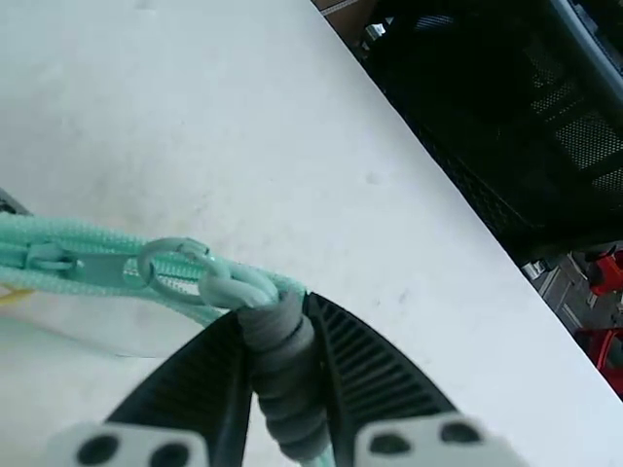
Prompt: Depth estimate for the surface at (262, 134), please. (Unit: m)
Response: 0.448m

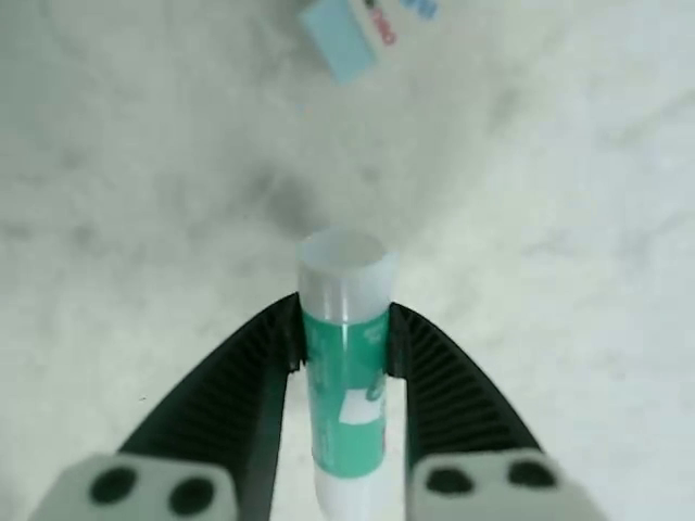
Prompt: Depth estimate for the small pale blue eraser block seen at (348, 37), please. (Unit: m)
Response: 0.124m

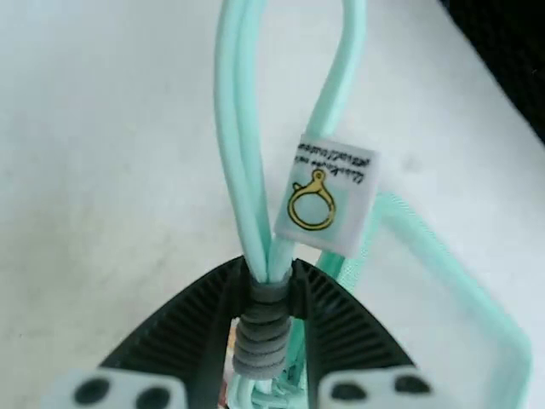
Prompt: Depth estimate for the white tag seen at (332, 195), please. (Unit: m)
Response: 0.108m

